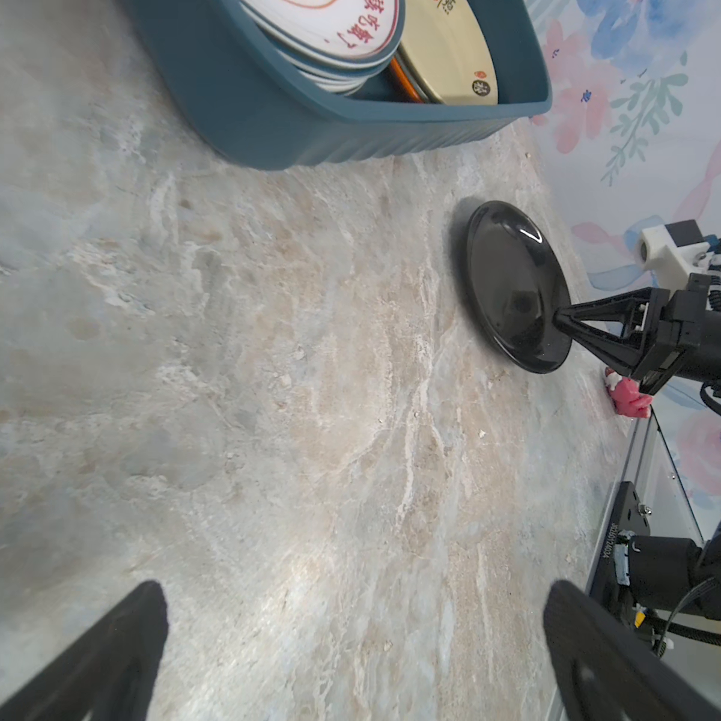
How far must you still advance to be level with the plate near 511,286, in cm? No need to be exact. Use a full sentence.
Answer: The fingertips would draw even with the plate near 511,286 after a forward move of 31 cm.
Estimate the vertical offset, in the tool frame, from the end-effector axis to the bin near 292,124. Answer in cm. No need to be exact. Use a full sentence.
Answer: The up/down offset of the bin near 292,124 from the tool axis, in the gripper's frame, is 10 cm up.
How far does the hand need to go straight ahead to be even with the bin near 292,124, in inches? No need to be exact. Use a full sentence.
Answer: Along the tool axis, the bin near 292,124 sits beyond the tool tip by 5 in.
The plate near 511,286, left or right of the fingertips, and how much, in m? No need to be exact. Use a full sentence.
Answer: The side-to-side move that centers the gripper on the plate near 511,286 is 0.14 m to the right.
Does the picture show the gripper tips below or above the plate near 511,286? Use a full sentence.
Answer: In the picture, the gripper tips are below the plate near 511,286.
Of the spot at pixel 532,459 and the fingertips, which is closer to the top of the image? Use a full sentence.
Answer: The spot at pixel 532,459 is closer to the top edge than the fingertips.
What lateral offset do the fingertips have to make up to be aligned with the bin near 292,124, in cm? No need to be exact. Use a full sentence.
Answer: Laterally, the bin near 292,124 lies away from the gripper tips by 3 cm to the left.
